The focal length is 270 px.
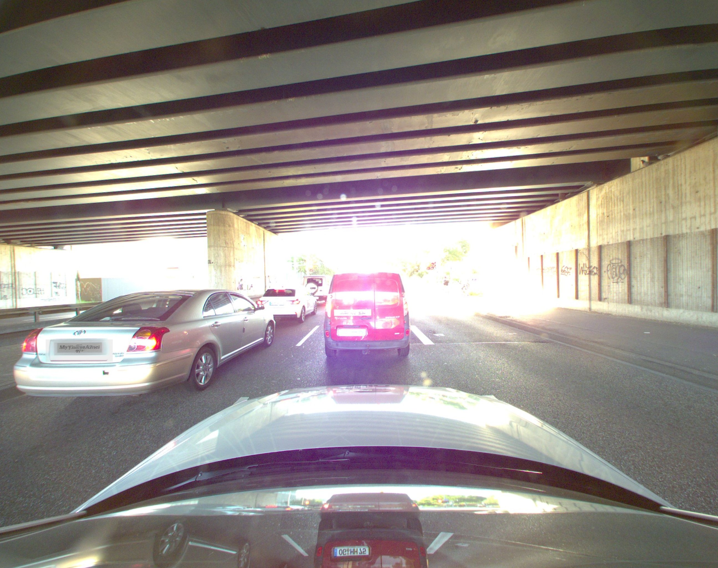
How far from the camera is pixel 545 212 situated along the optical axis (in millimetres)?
12671

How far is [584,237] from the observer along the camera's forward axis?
1043cm

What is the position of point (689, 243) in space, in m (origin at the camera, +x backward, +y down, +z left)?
(-7.03, -0.99, -8.52)

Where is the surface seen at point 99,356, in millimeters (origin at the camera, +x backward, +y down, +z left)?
(-3031, 821, 2979)

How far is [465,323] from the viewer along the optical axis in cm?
952

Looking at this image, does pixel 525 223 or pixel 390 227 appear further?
pixel 390 227

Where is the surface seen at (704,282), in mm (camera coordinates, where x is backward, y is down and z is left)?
(-6753, 5, -8562)

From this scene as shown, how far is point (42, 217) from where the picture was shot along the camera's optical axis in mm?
14927

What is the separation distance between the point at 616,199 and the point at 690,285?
3.50 metres

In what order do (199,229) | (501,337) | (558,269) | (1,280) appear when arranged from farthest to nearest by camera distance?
(1,280)
(199,229)
(558,269)
(501,337)

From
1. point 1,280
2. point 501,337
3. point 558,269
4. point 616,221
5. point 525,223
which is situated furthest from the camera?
point 1,280

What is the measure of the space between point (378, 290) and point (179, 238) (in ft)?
73.3

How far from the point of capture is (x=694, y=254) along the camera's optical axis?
6.93 meters

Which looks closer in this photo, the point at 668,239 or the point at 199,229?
the point at 668,239

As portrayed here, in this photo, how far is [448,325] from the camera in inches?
362

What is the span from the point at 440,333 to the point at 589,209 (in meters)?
7.95

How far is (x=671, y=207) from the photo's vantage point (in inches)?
291

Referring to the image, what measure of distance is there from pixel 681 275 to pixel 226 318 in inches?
442

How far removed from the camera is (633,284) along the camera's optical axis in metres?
8.56

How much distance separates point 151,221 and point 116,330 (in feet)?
52.9

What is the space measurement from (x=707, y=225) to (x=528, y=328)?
15.5 ft

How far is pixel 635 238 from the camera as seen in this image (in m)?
8.46

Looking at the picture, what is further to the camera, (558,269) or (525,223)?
(525,223)
